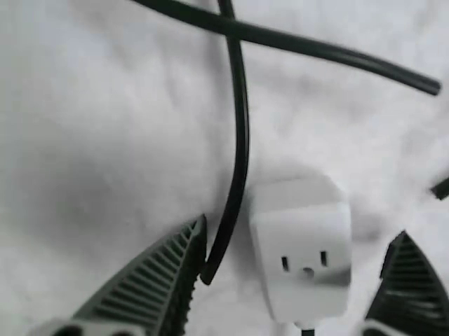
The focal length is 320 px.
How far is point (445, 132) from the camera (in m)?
0.104
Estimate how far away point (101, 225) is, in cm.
12.1
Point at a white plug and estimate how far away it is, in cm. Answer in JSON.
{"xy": [299, 217], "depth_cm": 9.3}
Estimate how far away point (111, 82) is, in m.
0.099
